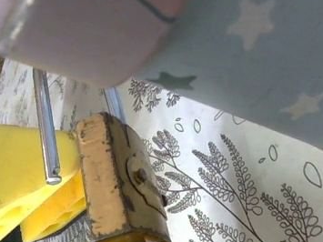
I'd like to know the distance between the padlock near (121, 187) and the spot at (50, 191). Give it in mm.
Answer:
~65mm
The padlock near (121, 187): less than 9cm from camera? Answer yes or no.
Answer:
Yes
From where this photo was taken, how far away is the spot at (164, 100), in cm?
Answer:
~14.7cm
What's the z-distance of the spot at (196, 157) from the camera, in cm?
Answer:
~12.1cm
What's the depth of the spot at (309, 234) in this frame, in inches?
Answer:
~3.2in
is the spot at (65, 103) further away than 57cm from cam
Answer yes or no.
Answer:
No
